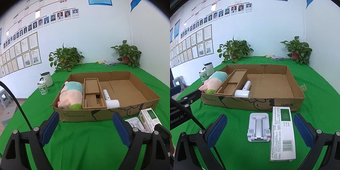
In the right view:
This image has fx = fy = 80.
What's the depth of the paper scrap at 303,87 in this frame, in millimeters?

409 mm from the camera.

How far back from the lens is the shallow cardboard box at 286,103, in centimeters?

Estimated at 25.7 cm.

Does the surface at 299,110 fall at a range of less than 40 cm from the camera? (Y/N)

Y

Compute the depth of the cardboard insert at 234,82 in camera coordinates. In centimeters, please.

40.4 cm.

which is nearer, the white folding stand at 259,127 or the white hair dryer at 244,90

It looks like the white folding stand is nearer.

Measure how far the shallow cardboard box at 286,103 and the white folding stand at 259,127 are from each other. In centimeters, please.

Approximately 12.1 cm.

